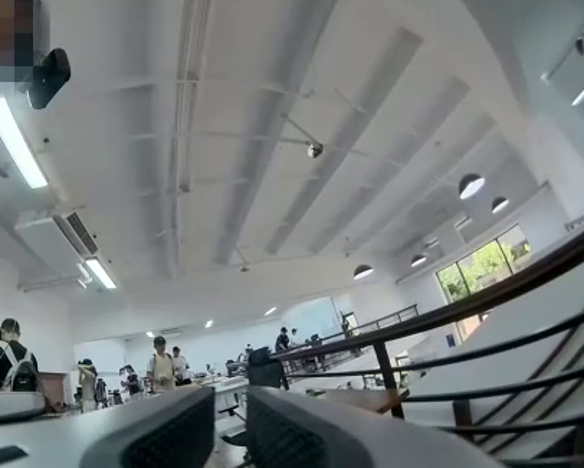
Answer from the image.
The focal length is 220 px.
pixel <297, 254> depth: 245.3 inches
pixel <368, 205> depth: 201.3 inches
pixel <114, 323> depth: 134.5 inches
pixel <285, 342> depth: 200.5 inches
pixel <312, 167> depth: 155.4 inches
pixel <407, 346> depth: 250.5 inches
